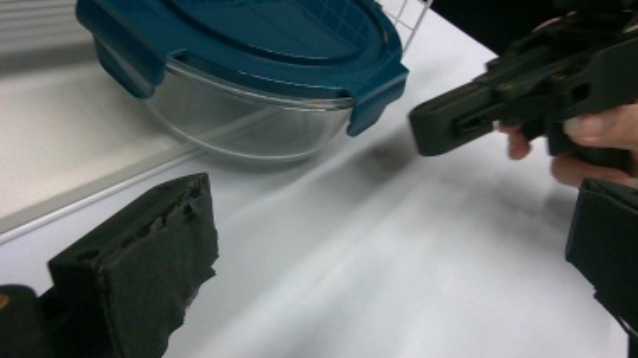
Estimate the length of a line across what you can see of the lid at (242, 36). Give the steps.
True span ~ 14.8 cm
Endpoints: (78, 8), (402, 64)
Span in the image = sqrt((402 - 78)**2 + (64 - 8)**2) = 329 px
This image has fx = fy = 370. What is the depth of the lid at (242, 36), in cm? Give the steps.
Distance = focal length * true span / span in the image = 370 * 14.8 / 329 = 16.6 cm
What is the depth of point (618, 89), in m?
0.166
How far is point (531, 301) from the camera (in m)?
0.226
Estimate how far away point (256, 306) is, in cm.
16.5
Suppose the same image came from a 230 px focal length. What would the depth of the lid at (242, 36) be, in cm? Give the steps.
Distance = focal length * true span / span in the image = 230 * 14.8 / 329 = 10.3 cm
